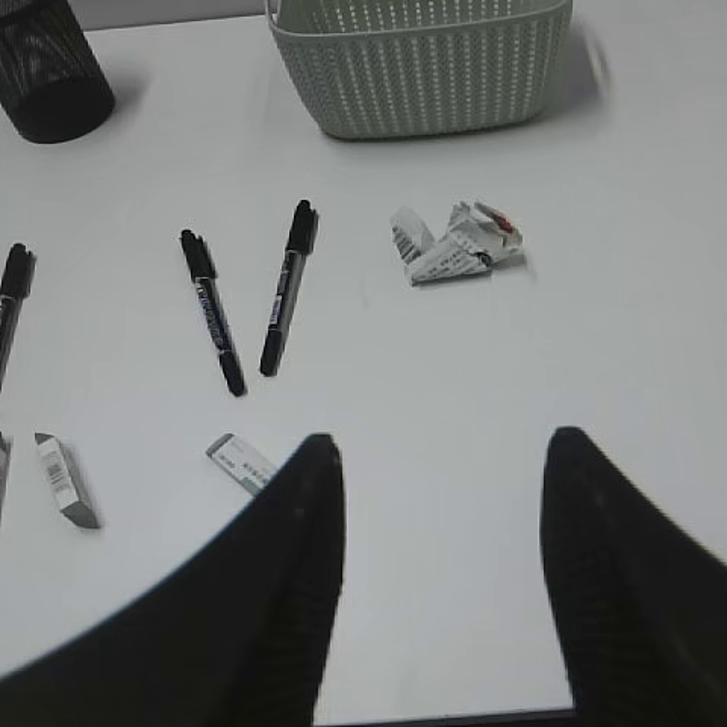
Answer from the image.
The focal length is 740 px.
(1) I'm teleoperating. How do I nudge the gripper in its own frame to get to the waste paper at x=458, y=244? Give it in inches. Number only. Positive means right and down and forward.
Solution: (0.5, 2.3, 12.7)
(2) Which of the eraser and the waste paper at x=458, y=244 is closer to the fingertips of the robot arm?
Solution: eraser
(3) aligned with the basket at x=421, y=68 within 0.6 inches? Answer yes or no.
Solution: no
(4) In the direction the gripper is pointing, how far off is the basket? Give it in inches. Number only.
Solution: 16.0
